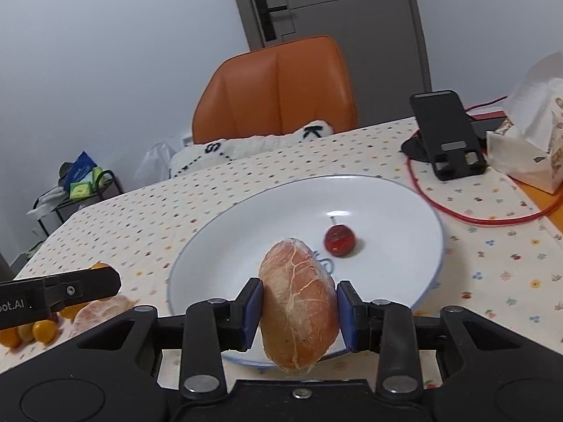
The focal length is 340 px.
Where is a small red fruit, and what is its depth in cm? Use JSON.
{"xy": [341, 240], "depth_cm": 26.3}
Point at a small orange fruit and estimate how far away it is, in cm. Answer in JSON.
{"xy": [43, 330], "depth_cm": 24.9}
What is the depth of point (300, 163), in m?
0.471
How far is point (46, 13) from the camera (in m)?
1.299
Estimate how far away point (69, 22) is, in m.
1.362
